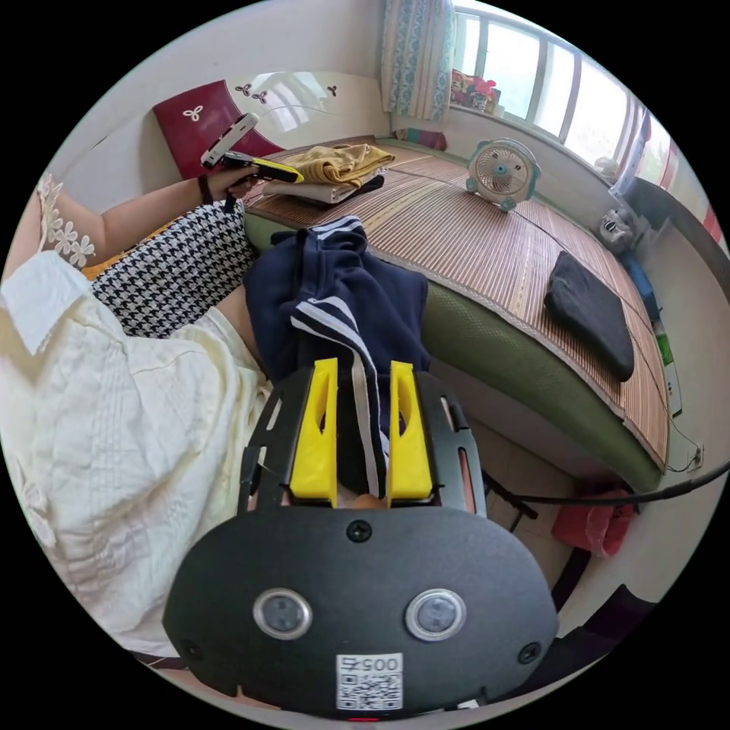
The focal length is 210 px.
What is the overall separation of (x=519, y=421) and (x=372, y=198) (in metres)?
0.979

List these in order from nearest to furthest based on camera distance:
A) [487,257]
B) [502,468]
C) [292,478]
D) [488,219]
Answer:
1. [292,478]
2. [487,257]
3. [488,219]
4. [502,468]

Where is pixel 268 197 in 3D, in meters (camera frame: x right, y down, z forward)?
(-0.389, -0.678, 0.624)

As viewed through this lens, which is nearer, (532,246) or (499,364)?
(499,364)

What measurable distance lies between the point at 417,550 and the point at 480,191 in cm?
117.1

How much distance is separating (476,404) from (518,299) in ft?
1.466

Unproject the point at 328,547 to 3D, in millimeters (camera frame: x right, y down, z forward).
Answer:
(-9, 44, 41)

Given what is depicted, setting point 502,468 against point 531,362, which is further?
point 502,468

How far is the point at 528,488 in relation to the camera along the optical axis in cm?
71.4

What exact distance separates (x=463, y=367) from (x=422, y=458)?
0.497 m

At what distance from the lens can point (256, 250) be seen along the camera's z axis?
2.070 feet

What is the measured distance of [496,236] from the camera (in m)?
0.555

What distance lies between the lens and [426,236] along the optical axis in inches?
20.58

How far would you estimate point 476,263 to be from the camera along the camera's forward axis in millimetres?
483

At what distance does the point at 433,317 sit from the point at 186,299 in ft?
2.408

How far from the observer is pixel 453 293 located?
44.1cm

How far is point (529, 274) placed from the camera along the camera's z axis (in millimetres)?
483

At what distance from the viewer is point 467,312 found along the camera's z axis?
17.12 inches

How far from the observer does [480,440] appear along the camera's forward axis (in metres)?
0.813

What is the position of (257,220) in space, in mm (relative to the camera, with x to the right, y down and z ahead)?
(-374, -510, 568)

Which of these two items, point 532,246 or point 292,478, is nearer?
point 292,478

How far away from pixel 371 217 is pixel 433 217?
0.204 metres

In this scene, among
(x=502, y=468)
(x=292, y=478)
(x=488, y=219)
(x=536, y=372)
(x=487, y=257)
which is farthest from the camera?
(x=502, y=468)
